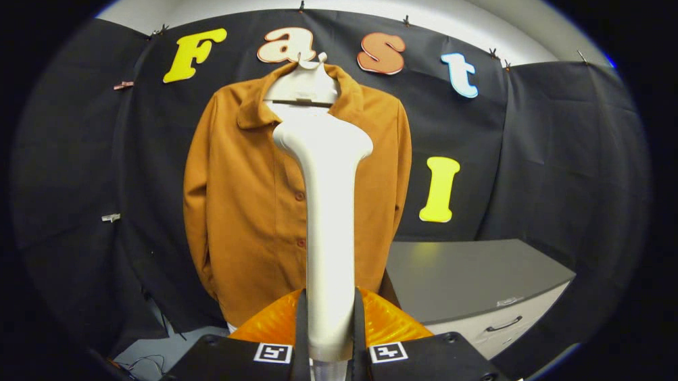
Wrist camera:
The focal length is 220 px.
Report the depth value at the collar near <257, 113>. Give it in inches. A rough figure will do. 13 inches
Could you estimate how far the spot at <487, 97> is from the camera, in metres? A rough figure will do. 0.83 metres
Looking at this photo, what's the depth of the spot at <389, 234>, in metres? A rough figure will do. 0.40 metres
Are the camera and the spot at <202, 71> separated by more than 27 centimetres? yes
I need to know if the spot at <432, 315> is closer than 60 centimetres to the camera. yes
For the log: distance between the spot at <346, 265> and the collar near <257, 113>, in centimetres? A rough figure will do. 33 centimetres
